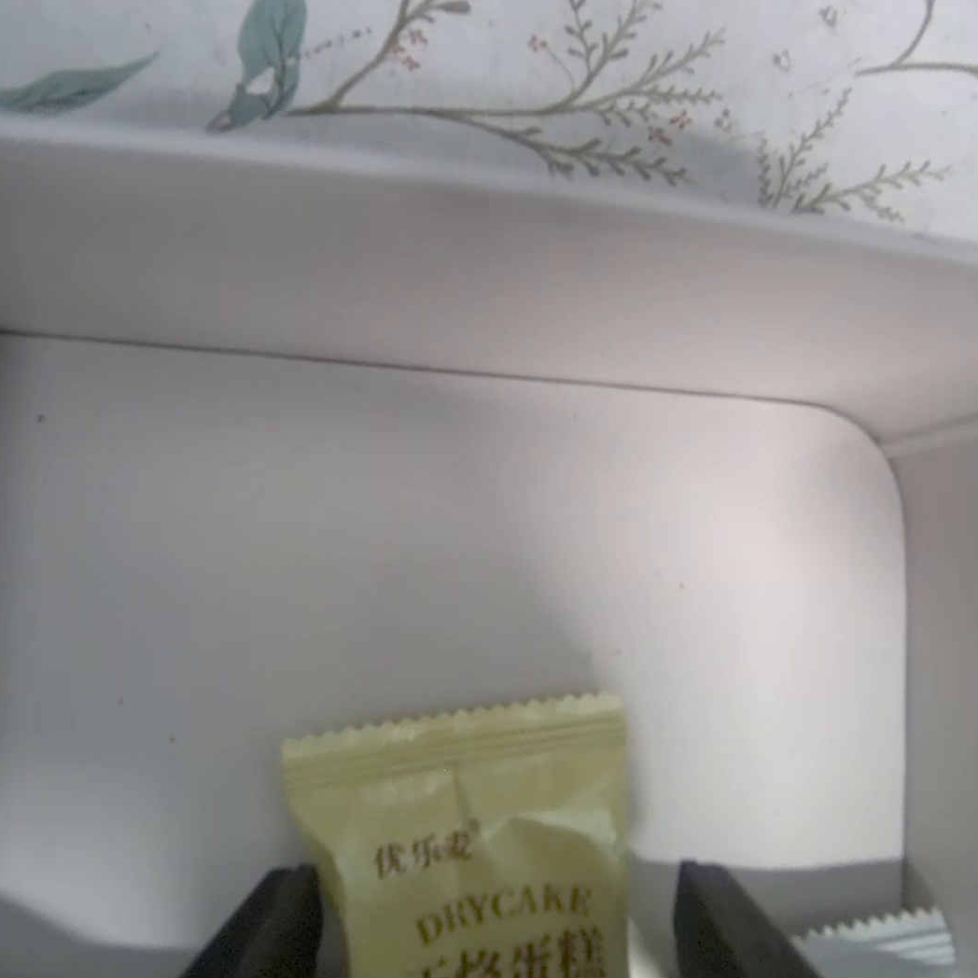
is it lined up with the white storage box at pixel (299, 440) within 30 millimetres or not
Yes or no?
no
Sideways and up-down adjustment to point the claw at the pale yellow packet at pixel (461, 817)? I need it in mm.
left: 4 millimetres and up: 11 millimetres
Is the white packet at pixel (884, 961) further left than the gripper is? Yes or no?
no
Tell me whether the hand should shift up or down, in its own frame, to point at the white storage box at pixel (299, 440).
up
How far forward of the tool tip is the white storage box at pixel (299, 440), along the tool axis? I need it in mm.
roughly 40 millimetres
